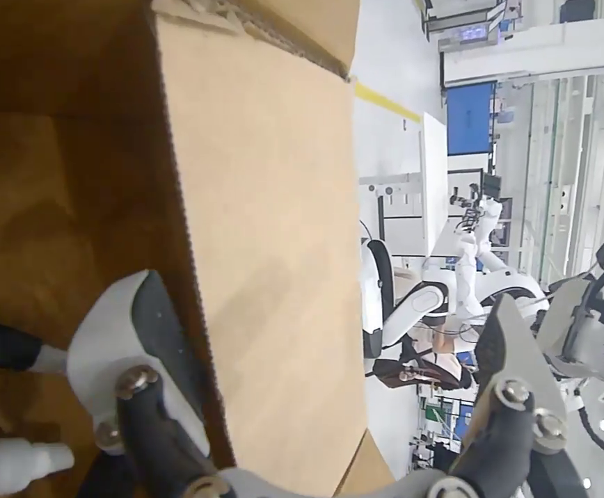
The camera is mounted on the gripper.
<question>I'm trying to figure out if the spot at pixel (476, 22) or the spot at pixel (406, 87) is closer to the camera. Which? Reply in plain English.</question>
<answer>The closer one is the spot at pixel (406, 87).</answer>
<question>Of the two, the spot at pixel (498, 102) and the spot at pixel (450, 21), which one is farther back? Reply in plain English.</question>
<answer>It would be the spot at pixel (498, 102).</answer>
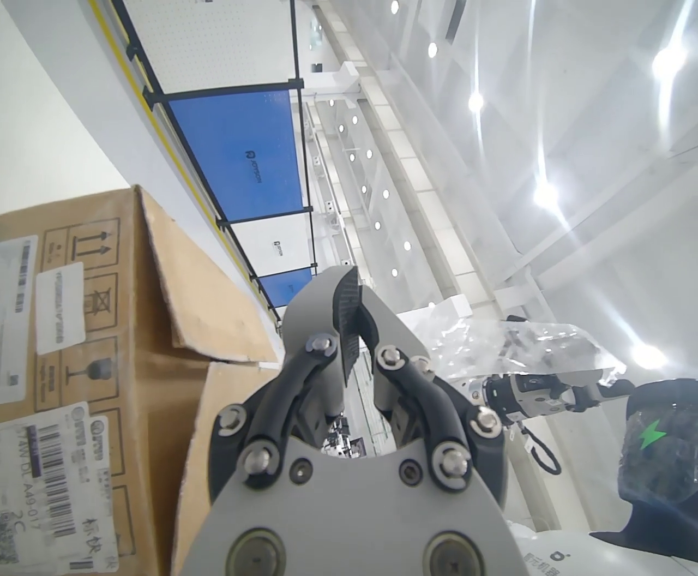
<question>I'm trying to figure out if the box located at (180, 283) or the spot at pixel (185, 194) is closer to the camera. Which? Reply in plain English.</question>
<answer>The closer one is the box located at (180, 283).</answer>
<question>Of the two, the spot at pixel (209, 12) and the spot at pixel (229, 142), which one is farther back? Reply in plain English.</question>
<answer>It would be the spot at pixel (229, 142).</answer>
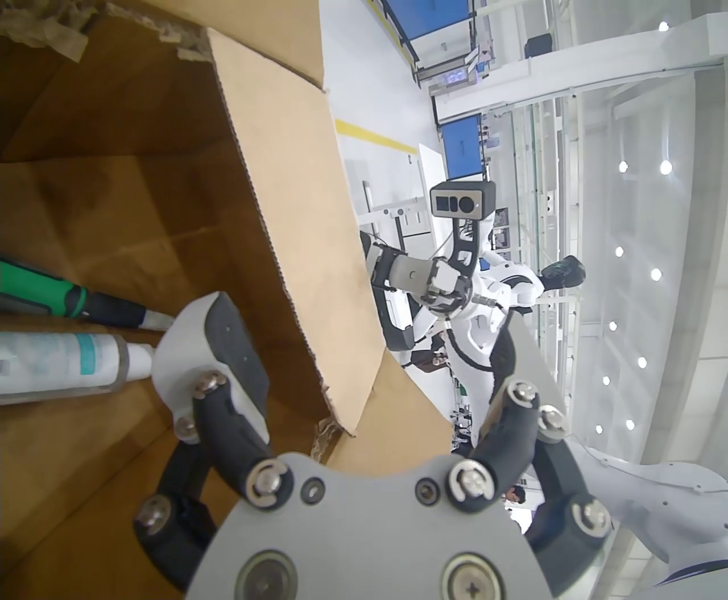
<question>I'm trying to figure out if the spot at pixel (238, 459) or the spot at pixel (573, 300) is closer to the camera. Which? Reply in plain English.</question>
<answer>The closer one is the spot at pixel (238, 459).</answer>
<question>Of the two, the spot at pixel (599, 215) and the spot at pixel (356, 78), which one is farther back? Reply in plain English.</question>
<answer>It would be the spot at pixel (599, 215).</answer>
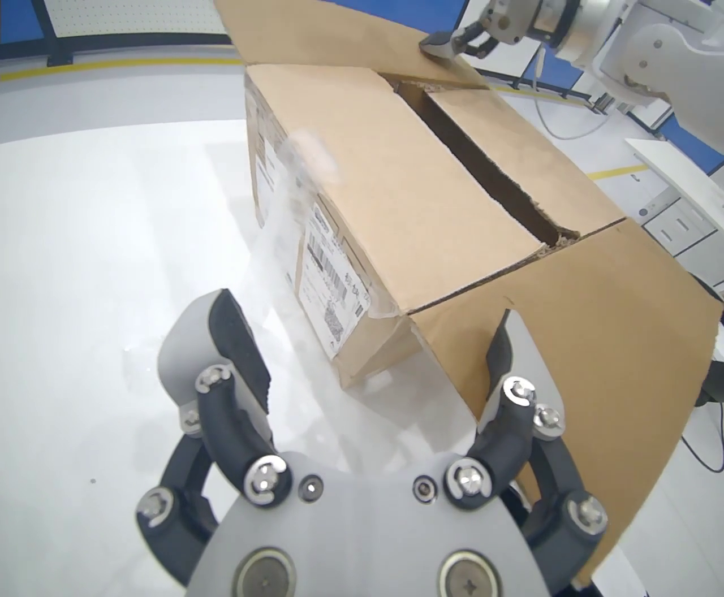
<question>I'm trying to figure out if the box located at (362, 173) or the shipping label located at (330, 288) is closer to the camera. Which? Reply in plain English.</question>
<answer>The closer one is the box.</answer>
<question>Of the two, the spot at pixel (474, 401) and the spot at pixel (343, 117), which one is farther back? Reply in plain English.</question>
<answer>It would be the spot at pixel (343, 117).</answer>
